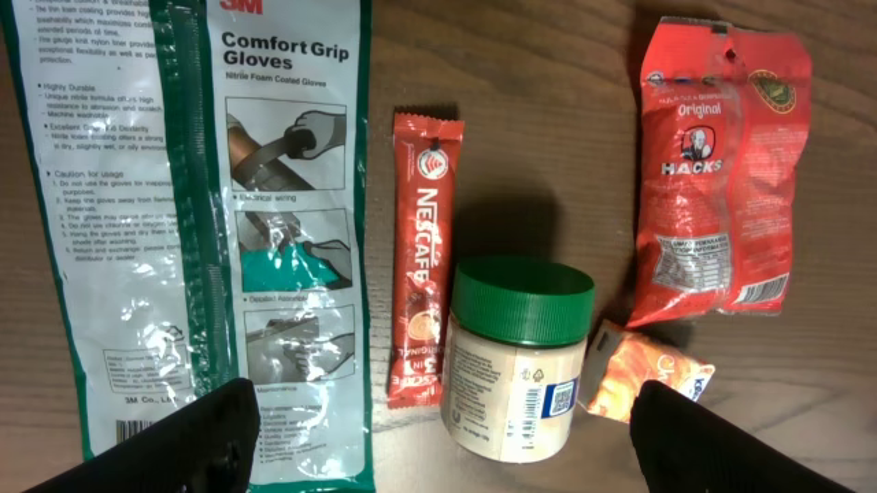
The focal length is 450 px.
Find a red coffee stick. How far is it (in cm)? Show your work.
Pixel: (421, 260)
Edges: (422, 406), (428, 115)
Span in the image = sqrt((428 - 422)^2 + (406 - 115)^2) = 291 px
Real span: about 15.7 cm
Depth = focal length * real span / span in the image = 450 * 15.7 / 291 = 24.3 cm
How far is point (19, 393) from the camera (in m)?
0.205
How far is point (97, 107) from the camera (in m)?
0.174
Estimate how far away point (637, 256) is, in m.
0.256
